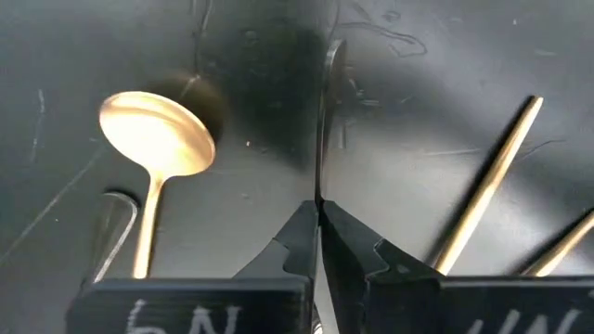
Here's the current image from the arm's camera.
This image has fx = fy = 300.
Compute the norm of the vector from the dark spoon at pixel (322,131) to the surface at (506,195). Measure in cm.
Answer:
9.0cm.
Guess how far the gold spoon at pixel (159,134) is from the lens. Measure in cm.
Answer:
10.6cm.
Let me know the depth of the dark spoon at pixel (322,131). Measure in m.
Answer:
0.119m.
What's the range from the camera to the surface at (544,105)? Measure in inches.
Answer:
4.6in.
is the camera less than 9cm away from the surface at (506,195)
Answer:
No.
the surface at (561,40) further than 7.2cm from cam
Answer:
Yes.
